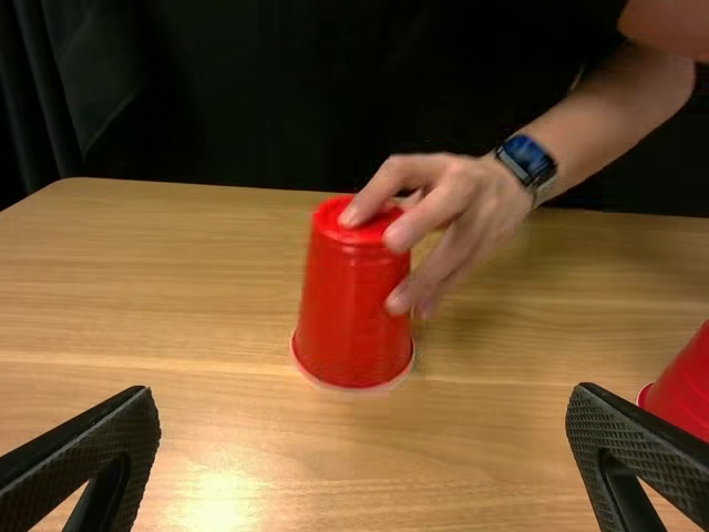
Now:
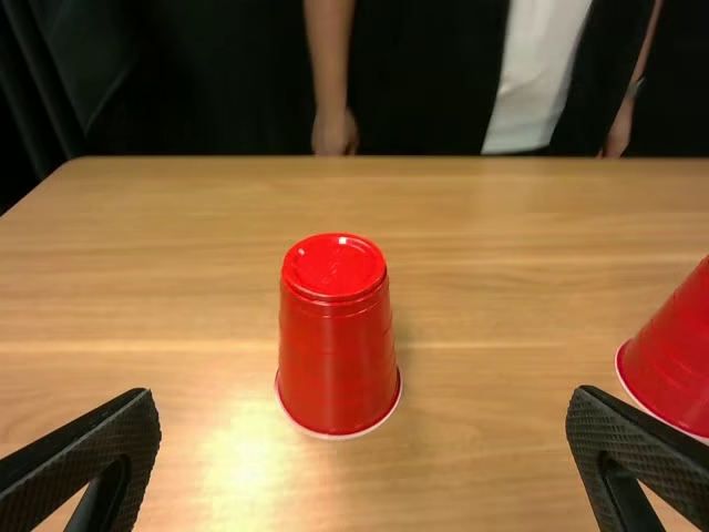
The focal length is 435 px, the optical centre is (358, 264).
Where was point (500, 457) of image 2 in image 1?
[519, 505]
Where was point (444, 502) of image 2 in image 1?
out of view
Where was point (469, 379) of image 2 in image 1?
[479, 416]
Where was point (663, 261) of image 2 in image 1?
[674, 308]
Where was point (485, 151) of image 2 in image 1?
hidden
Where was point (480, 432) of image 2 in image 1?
[494, 475]
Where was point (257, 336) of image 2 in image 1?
[244, 358]
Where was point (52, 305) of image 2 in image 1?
[18, 313]
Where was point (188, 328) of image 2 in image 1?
[168, 346]
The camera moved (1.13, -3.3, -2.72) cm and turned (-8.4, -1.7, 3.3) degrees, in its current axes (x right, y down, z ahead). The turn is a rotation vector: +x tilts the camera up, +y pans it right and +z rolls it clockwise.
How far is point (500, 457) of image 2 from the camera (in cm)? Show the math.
Same point in image 1: (519, 505)
Lens distortion: small
Corrected for the turn = (519, 505) rotated by (8.4, 1.7, -3.3) degrees = (534, 420)
Shift in y = 420 - 457 = -37 px
Pixels from centre = 420 - 264 = 156 px
Depth = (focal length × move down - pixels from centre × move ahead) / shift = (435 × (-3.3) - 156 × (-2.72)) / (-37) = (-1435.5 - (-424.32)) / (-37) = -1011.18 / (-37) = 27.3 cm
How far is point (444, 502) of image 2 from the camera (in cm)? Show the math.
Same point in image 1: out of view, so can't triangulate
Depth ≈ 25.8 cm
